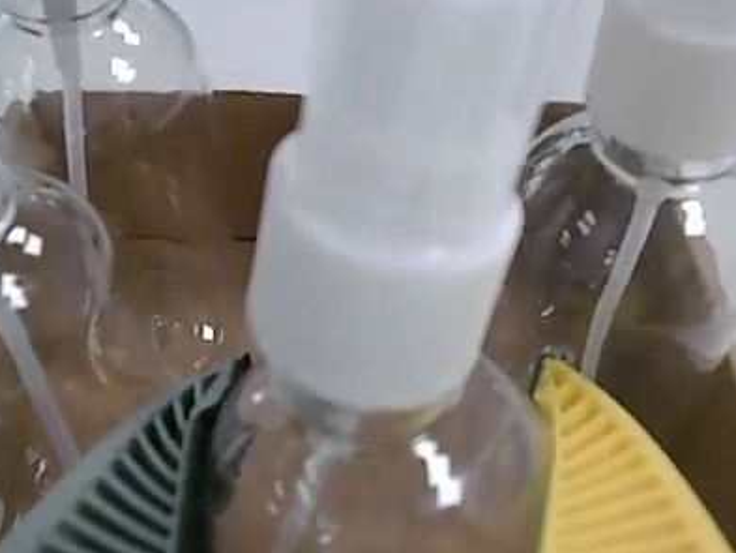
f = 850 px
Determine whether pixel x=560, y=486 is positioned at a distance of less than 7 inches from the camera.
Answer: Yes
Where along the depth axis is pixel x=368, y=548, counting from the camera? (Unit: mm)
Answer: 89 millimetres
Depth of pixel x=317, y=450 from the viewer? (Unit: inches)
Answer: 3.5 inches
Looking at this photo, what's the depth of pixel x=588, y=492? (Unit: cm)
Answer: 9.3 centimetres
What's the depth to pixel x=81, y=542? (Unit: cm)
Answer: 8.7 centimetres
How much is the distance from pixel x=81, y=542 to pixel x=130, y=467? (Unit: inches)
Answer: 0.4 inches
